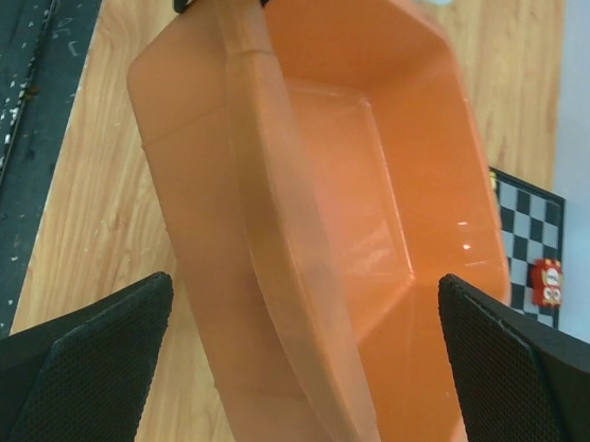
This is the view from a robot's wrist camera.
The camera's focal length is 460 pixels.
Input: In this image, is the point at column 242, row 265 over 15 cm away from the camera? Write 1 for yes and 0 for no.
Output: 1
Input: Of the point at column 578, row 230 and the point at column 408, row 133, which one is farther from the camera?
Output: the point at column 578, row 230
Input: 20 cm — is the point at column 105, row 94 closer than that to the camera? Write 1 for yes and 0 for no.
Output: 0
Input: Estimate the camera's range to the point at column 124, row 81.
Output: 44.2 cm
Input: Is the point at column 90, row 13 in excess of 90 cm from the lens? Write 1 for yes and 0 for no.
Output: 0
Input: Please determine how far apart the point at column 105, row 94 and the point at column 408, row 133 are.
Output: 28.3 cm
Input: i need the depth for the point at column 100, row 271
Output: 41.7 cm
